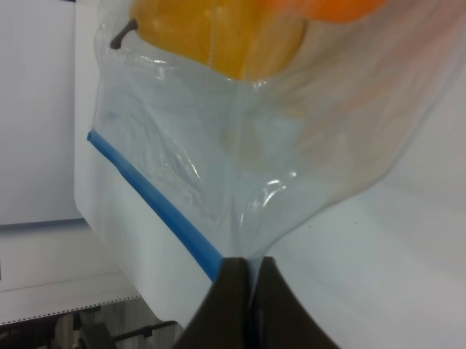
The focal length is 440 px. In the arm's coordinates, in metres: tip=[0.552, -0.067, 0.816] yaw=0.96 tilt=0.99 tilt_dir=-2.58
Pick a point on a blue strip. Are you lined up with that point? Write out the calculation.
Blue strip: pixel (153, 206)
Spot straight below the gripper: (462, 239)
Error right in the picture: about -0.324 m
Error up in the picture: about -0.022 m (measured in the arm's xy plane; from this camera angle, the point appears above the landing spot)
Picture right, in the arm's axes = (cos(yaw), sin(yaw)) = (cos(0.96), sin(0.96)) = (0.574, 0.819)
Picture up, in the arm's axes = (-sin(yaw), cos(yaw)) = (-0.819, 0.574)
Move = error right * picture right + error up * picture up = -0.324 * (0.574, 0.819) + (-0.022) * (-0.819, 0.574) = (-0.168, -0.278) m
Goal = tip + move = (0.552, -0.067) + (-0.168, -0.278) = (0.384, -0.345) m
Distance to move = sqrt((-0.168)^2 + (-0.278)^2) = 0.325 m
Lined up (within 0.02 m)? 0.325 >= 0.02, so no
